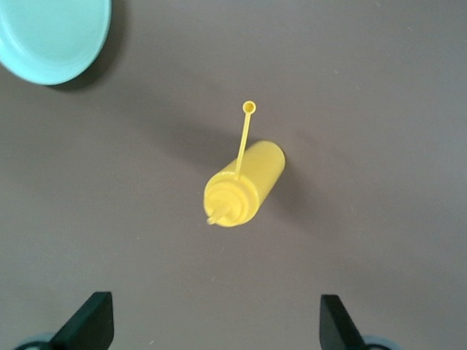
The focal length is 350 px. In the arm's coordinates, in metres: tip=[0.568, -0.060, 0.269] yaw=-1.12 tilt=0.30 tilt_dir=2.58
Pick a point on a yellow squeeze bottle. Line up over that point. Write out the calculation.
Yellow squeeze bottle: at (235, 192)
Where the gripper would land: (289, 164)
Gap right in the picture ≈ -0.024 m
Gap up in the picture ≈ 0.013 m (as if seen from straight overhead; perspective puts the point's pixel below the landing spot)
Picture right, in the arm's axes = (cos(yaw), sin(yaw)) = (cos(-1.12), sin(-1.12)) = (0.436, -0.900)
Picture up, in the arm's axes = (-sin(yaw), cos(yaw)) = (0.900, 0.436)
Move = gap right · picture right + gap up · picture up = -0.024 · (0.436, -0.900) + 0.013 · (0.900, 0.436) = (0.001, 0.027) m
Target = tip + move = (0.568, -0.060) + (0.001, 0.027) = (0.569, -0.033) m
Distance to move = √(0.001² + 0.027²) = 0.027 m
Lined up before moving (within 0.02 m)? 0.027 ≥ 0.02, so no
